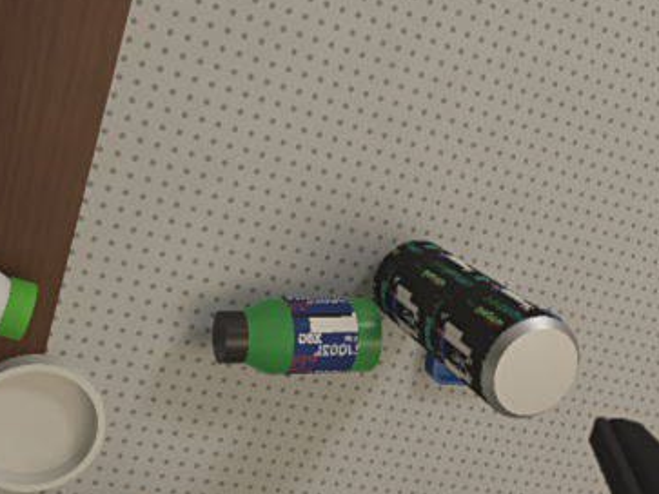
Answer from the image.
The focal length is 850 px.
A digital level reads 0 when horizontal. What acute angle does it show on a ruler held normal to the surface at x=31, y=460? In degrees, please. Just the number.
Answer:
90
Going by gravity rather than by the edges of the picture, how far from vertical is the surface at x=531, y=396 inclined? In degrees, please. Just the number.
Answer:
90
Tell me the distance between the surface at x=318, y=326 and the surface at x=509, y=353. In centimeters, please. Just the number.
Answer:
11.3
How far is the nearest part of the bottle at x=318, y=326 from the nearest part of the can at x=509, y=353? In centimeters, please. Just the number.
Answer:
0.9
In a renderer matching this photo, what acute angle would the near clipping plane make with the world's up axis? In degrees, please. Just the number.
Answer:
62
